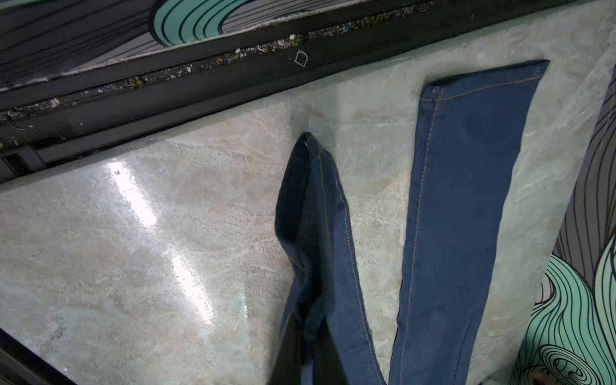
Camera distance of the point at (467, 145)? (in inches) The depth is 9.7 inches.
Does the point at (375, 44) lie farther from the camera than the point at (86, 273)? Yes.
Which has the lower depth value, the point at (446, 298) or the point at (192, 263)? It's the point at (192, 263).
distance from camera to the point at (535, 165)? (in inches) 11.8 inches or so.
